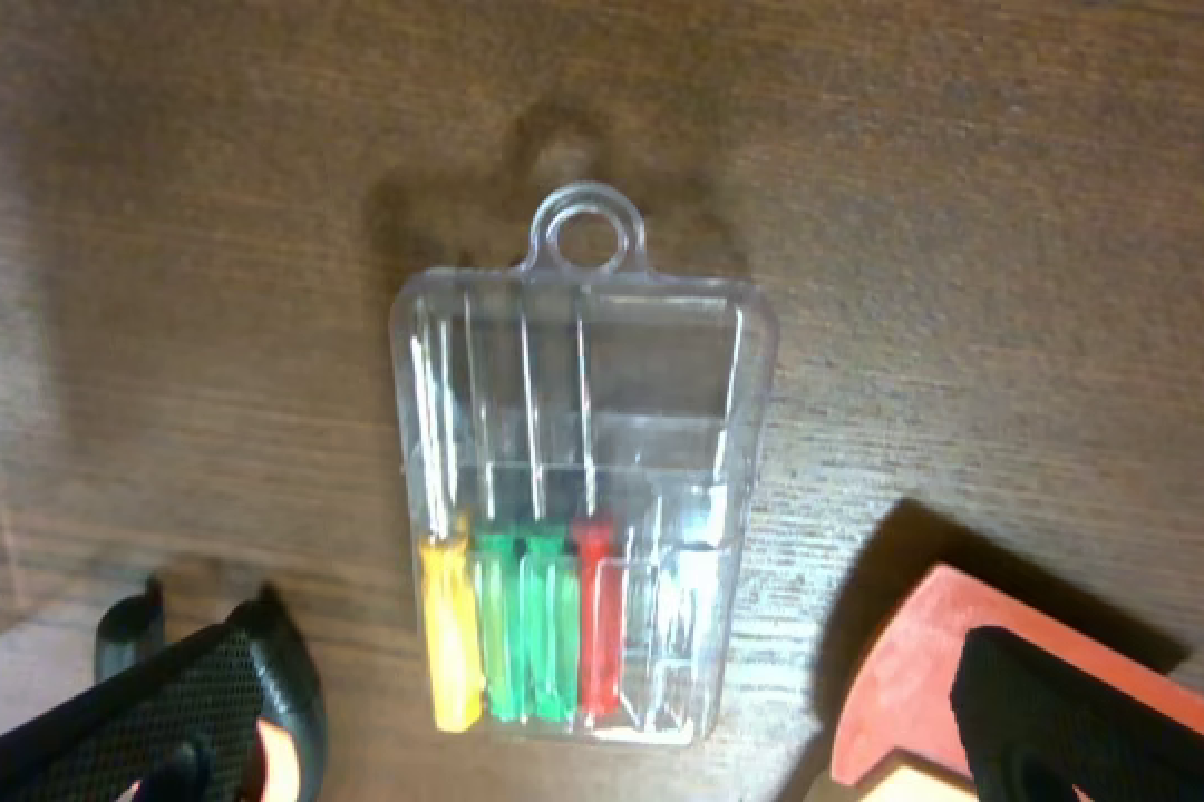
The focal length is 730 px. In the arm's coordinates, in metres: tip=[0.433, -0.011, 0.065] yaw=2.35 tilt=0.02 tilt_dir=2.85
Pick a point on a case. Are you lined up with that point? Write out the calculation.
Case: at (587, 370)
Where the gripper would land: (598, 422)
Gap right in the picture ~ -0.002 m
Gap up in the picture ~ 0.012 m
Picture right, in the arm's axes = (cos(yaw), sin(yaw)) = (cos(2.35), sin(2.35)) = (-0.703, 0.711)
Picture up, in the arm's axes = (-sin(yaw), cos(yaw)) = (-0.711, -0.703)
Move = gap right * picture right + gap up * picture up = -0.002 * (-0.703, 0.711) + 0.012 * (-0.711, -0.703) = (-0.007, -0.010) m
New position = tip + move = (0.433, -0.011) + (-0.007, -0.010) = (0.426, -0.021) m
Distance to move = sqrt((-0.007)**2 + (-0.010)**2) = 0.012 m
Lined up (within 0.02 m)? 0.012 < 0.02, so yes
